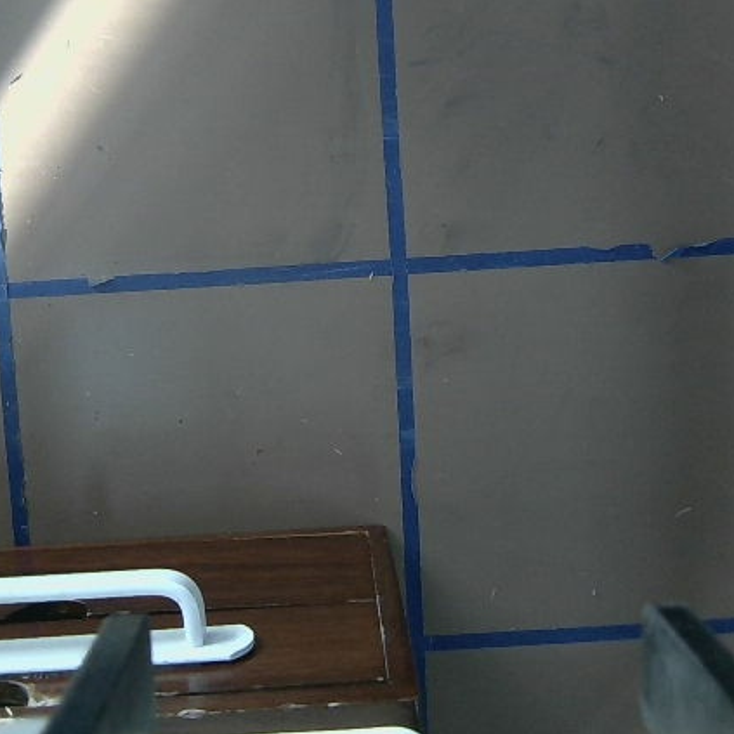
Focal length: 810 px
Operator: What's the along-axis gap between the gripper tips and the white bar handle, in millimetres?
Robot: Approx. 169 millimetres.
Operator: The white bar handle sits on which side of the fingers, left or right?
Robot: Left, no doubt.
